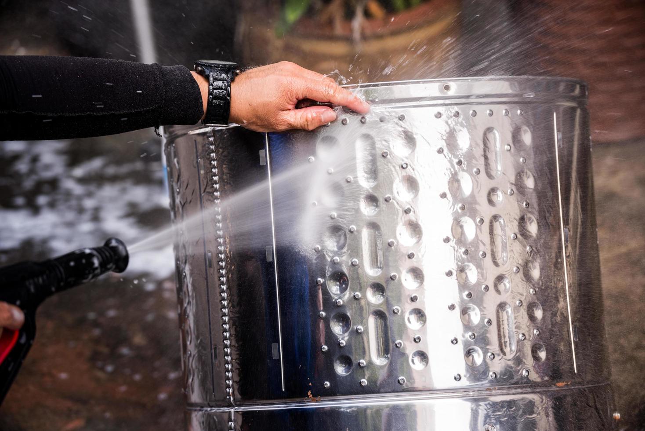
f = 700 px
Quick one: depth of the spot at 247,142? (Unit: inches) 28.9 inches.
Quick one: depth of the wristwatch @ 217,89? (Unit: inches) 27.4 inches.
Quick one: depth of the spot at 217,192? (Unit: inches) 29.7 inches.
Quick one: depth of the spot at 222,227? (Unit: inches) 29.5 inches.
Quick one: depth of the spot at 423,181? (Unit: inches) 27.3 inches.
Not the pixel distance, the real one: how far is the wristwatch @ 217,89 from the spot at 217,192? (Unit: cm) 11.6 centimeters.
